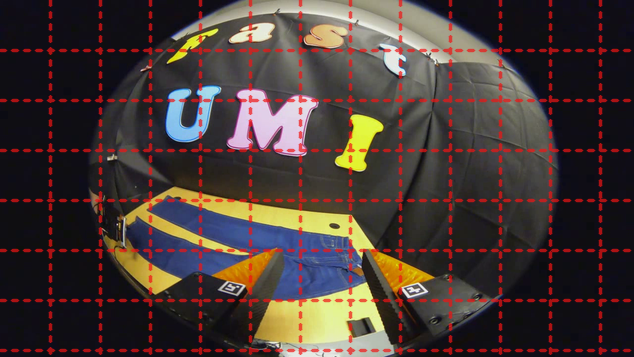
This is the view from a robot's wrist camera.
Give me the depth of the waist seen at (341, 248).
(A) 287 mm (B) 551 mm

B

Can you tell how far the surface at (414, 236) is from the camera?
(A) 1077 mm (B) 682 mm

B

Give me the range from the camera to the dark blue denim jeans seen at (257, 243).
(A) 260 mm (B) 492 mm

B

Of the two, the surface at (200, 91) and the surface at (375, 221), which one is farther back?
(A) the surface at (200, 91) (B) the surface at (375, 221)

B

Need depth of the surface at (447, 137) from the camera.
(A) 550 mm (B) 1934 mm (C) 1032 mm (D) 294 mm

A

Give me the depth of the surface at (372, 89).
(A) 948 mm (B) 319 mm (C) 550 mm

C

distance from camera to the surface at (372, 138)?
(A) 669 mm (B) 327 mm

A

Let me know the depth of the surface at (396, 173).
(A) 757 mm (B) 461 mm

A

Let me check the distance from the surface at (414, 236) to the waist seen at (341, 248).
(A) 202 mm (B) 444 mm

B

